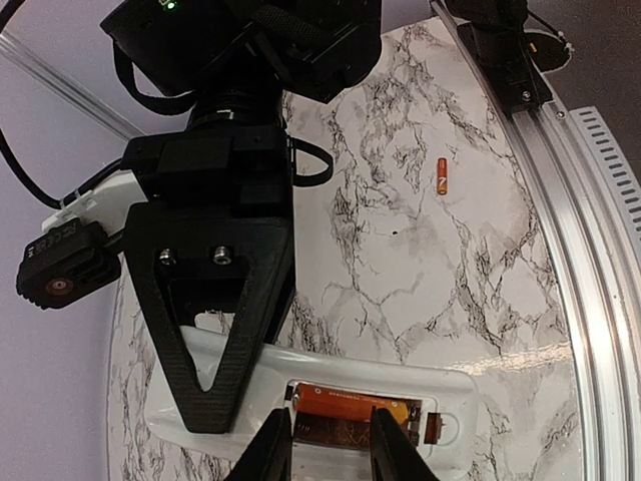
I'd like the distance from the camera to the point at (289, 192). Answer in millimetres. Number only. 123
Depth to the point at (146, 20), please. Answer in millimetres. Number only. 112
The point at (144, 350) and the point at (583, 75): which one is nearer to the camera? point at (583, 75)
